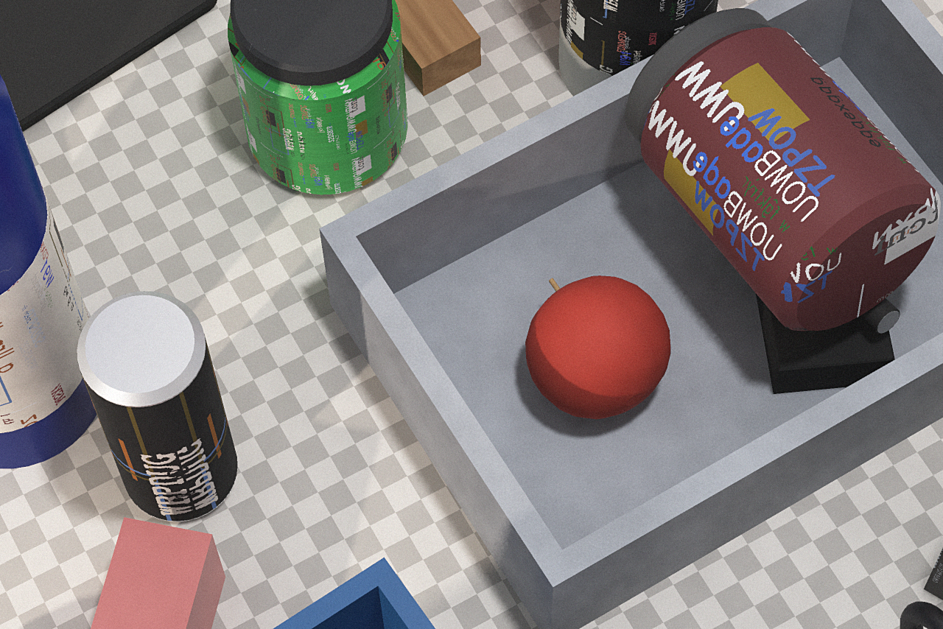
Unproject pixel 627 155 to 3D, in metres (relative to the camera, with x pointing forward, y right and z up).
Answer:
(1.112, 0.076, 0.077)

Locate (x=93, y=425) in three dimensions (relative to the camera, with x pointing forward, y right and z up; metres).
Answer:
(1.069, -0.177, -0.052)

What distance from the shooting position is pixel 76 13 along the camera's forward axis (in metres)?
1.165

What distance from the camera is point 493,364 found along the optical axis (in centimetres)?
107.7

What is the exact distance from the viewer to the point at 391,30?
3.455 feet

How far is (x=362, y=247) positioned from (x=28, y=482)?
0.631ft

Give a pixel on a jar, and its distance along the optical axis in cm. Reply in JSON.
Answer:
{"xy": [781, 169], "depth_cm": 97.8}

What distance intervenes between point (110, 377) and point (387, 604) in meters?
0.161

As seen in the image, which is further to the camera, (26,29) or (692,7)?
(26,29)

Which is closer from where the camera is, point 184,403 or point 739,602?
point 184,403

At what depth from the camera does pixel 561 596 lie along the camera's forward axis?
0.968m

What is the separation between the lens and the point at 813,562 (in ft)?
3.390

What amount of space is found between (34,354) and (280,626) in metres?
0.204

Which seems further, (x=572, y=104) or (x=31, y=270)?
(x=572, y=104)

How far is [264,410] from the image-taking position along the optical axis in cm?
107.2

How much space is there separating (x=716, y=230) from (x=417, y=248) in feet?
0.484

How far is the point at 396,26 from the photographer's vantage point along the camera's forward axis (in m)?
1.056

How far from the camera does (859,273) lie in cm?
99.4
